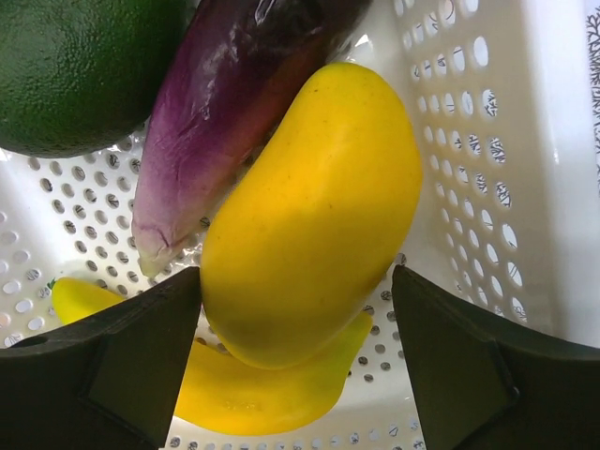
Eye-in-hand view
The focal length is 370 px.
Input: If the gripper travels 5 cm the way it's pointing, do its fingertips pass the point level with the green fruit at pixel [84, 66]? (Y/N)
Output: Y
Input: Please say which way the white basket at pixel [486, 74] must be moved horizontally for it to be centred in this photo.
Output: Left
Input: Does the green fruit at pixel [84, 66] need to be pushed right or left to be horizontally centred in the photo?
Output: Right
